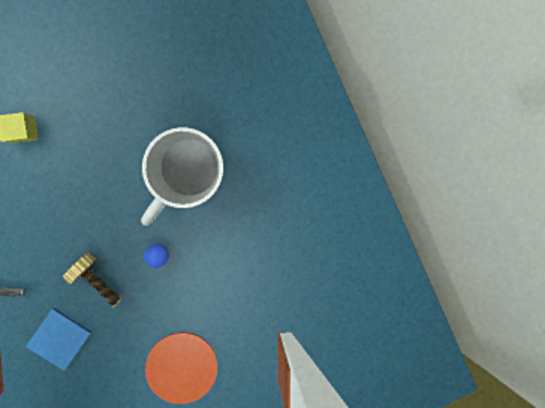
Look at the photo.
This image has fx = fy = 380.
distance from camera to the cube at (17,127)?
39.0 centimeters

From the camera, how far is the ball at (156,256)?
42.9 centimeters

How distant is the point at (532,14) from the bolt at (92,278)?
46.0 centimeters

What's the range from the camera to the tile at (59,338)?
44.3 centimeters

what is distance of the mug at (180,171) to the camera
44.7 centimeters

